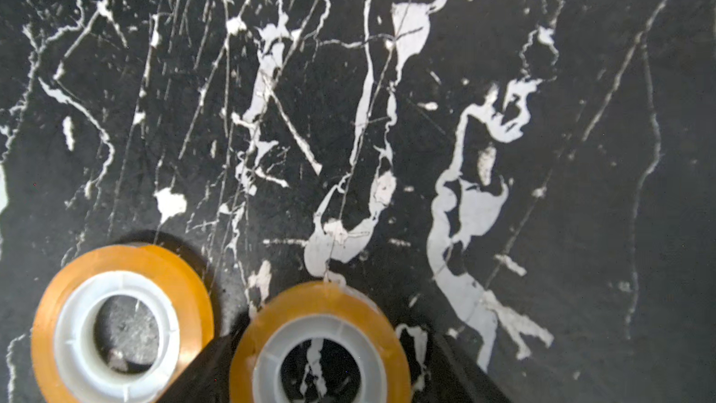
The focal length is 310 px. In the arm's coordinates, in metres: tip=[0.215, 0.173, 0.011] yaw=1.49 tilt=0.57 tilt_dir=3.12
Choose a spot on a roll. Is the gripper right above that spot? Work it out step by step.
Roll: at (97, 399)
Where the gripper would land: (334, 347)
Gap right in the picture ~ -0.073 m
Gap up in the picture ~ -0.014 m
Picture right, in the arm's axes = (cos(yaw), sin(yaw)) = (cos(1.49), sin(1.49)) = (0.081, 0.997)
Picture up, in the arm's axes = (-sin(yaw), cos(yaw)) = (-0.997, 0.081)
Move = gap right * picture right + gap up * picture up = -0.073 * (0.081, 0.997) + (-0.014) * (-0.997, 0.081) = (0.008, -0.074) m
Goal = tip + move = (0.215, 0.173) + (0.008, -0.074) = (0.223, 0.099) m
Distance to move = sqrt(0.008**2 + (-0.074)**2) = 0.074 m
Lined up (within 0.02 m)? 0.074 >= 0.02, so no
